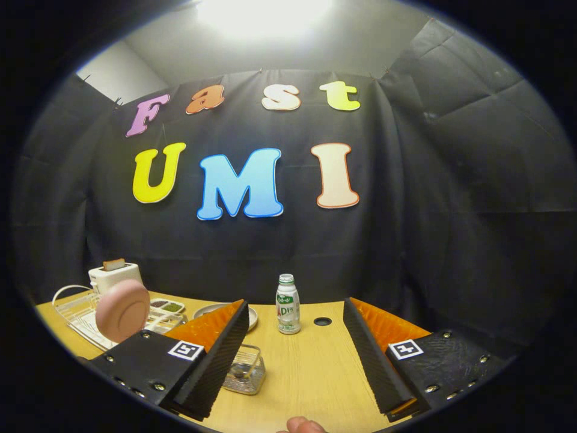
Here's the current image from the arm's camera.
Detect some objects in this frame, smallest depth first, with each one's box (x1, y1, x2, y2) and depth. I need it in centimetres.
white green bottle: [276, 274, 301, 334], 44.2 cm
yellow letter: [133, 143, 186, 203], 67.3 cm
blue letter: [197, 148, 283, 220], 70.3 cm
orange letter: [186, 85, 224, 115], 71.2 cm
orange letter: [311, 143, 359, 209], 71.3 cm
orange letter: [261, 84, 301, 111], 72.8 cm
yellow letter: [319, 81, 360, 111], 74.1 cm

